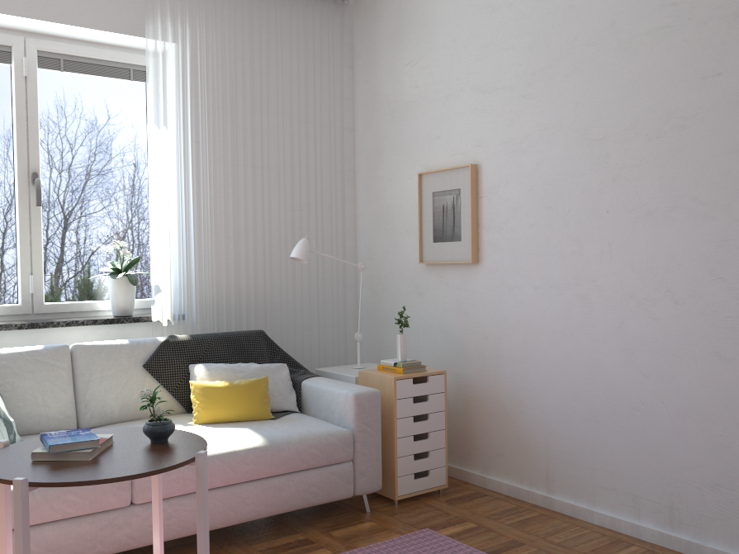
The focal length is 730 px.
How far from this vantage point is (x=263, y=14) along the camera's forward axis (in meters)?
4.30

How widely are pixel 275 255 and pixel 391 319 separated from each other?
0.82 metres

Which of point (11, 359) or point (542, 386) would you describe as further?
point (542, 386)

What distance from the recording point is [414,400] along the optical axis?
398cm

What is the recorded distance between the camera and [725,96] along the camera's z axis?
9.35 ft

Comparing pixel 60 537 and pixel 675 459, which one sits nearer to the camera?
pixel 60 537

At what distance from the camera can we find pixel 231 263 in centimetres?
420

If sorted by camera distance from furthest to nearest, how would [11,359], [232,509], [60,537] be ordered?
[11,359]
[232,509]
[60,537]

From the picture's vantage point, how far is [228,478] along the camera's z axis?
3017mm

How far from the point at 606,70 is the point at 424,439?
1950 mm

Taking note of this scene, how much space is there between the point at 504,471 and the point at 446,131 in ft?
6.12

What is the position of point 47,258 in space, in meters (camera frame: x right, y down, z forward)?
(-1.73, -0.10, 3.90)

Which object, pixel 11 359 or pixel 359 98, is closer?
pixel 11 359

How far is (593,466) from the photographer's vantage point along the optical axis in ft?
11.0

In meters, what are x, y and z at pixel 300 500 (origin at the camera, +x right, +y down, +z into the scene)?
(-0.31, 0.99, 3.23)

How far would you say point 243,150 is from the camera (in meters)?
4.22

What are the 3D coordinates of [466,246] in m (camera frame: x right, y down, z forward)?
(0.52, -0.16, 3.93)

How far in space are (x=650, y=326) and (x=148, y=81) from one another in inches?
110

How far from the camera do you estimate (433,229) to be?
13.6 ft

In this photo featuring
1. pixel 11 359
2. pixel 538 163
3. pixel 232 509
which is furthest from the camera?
pixel 538 163

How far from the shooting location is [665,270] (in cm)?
306

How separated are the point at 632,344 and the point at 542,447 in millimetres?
733

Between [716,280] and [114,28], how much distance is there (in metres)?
3.16
